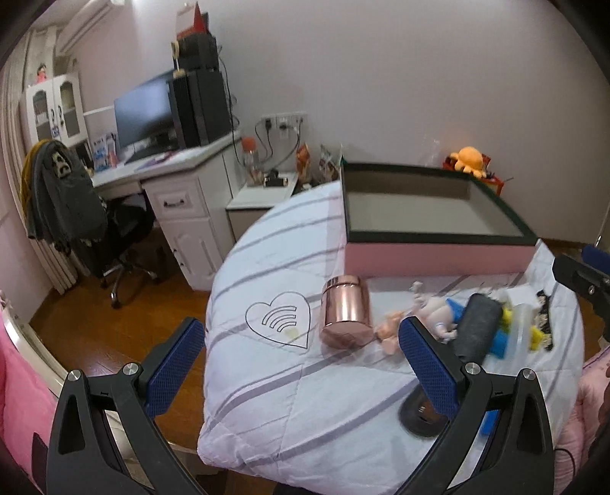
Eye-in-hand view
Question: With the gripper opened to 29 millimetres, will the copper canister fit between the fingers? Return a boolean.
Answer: False

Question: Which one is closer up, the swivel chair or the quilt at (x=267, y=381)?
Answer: The quilt

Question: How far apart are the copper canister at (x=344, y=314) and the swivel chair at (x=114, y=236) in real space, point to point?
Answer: 1342 millimetres

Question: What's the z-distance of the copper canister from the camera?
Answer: 179 millimetres

